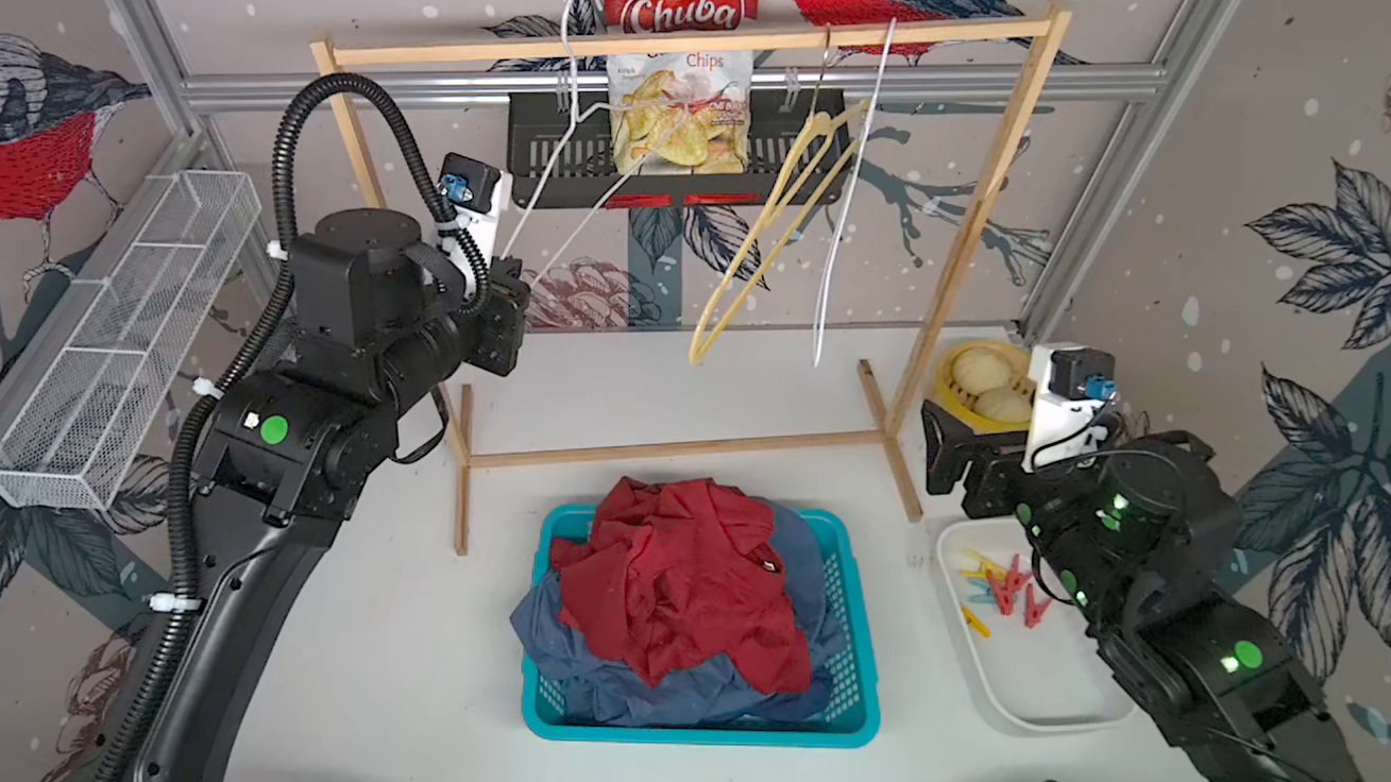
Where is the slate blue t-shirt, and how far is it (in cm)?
(592, 681), 80.0 cm
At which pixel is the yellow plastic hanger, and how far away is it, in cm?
(710, 342), 71.0 cm
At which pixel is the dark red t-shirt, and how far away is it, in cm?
(667, 572), 69.8 cm
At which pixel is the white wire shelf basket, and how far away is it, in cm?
(67, 448), 70.8 cm
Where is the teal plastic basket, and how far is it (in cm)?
(854, 708), 78.2 cm
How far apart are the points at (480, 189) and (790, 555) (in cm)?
58.4
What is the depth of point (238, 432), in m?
0.409
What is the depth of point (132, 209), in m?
0.867
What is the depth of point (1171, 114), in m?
0.964
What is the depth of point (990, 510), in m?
0.595
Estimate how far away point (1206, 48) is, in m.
0.900
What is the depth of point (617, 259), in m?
1.201
